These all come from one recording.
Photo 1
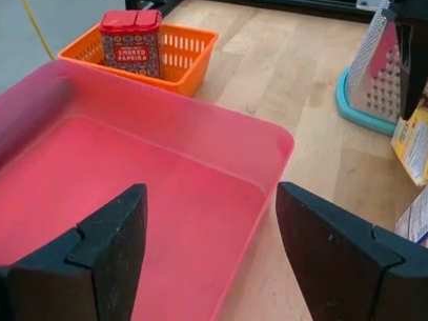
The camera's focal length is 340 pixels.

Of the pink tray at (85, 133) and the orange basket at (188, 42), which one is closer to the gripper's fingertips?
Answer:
pink tray
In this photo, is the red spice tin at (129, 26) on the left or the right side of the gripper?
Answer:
left
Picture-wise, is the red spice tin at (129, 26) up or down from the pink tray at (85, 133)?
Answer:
up
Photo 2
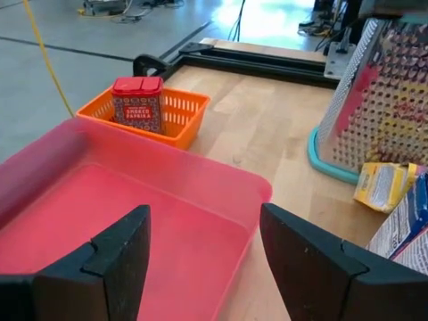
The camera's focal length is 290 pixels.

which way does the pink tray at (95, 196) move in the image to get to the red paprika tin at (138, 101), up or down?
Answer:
up
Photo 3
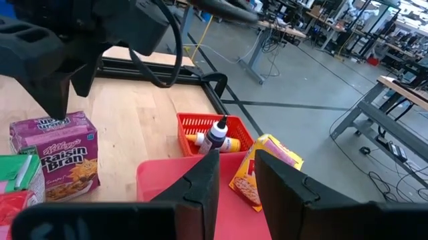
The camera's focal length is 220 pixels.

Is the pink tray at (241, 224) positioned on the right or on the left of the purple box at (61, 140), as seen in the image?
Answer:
right
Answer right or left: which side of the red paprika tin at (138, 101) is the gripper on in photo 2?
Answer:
right
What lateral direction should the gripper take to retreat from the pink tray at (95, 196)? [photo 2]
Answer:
right
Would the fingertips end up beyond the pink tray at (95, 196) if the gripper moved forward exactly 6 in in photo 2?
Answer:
No
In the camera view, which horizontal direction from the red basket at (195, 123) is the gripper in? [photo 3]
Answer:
right
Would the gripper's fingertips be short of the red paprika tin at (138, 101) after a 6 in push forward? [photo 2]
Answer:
Yes
